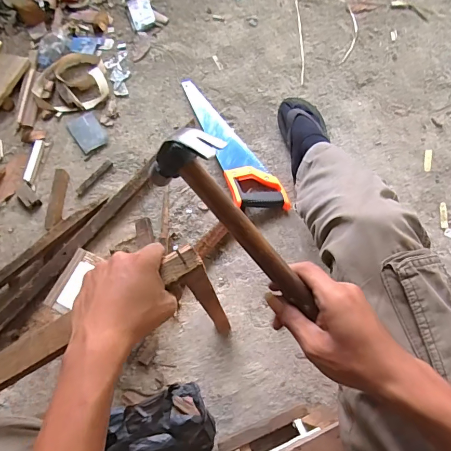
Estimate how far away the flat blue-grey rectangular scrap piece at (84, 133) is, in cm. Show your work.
Edge pixels: (76, 116), (98, 148)
Physical span ≈ 9.9 cm
Span in pixels = sqrt((98 - 76)^2 + (148 - 116)^2) = 39 px
Focal length ≈ 380 px
Depth = focal length * physical span / span in pixels = 380 * 9.9 / 39 = 96.5 cm
